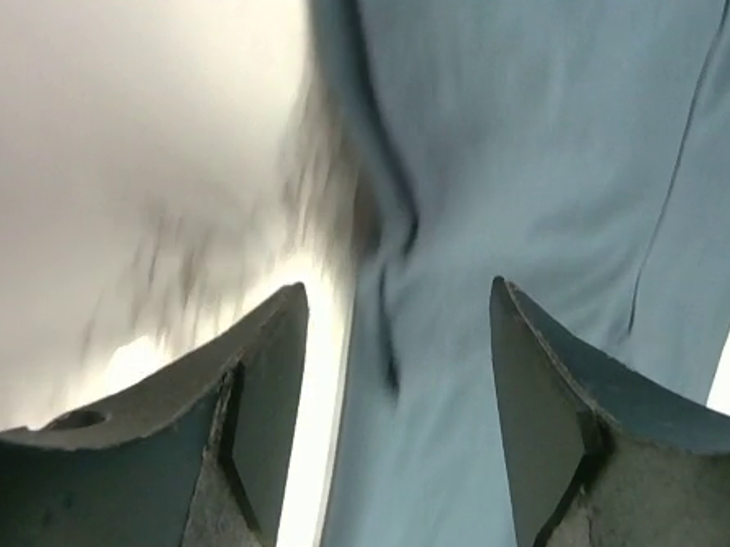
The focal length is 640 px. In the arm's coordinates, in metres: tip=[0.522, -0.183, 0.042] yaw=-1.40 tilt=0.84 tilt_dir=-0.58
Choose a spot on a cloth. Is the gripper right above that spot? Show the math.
Cloth: pixel (576, 18)
Going straight down, the gripper lands at: (338, 266)
Error right in the picture ≈ 0.086 m
Error up in the picture ≈ 0.062 m
Picture right, in the arm's axes = (cos(yaw), sin(yaw)) = (cos(-1.40), sin(-1.40)) = (0.170, -0.985)
Picture up, in the arm's axes = (-sin(yaw), cos(yaw)) = (0.985, 0.170)
Move = error right × picture right + error up × picture up = 0.086 × (0.170, -0.985) + 0.062 × (0.985, 0.170) = (0.076, -0.074) m
Target = tip + move = (0.522, -0.183) + (0.076, -0.074) = (0.598, -0.257) m
Distance to move = √(0.076² + (-0.074)²) = 0.106 m
Lined up (within 0.02 m)? 0.106 ≥ 0.02, so no
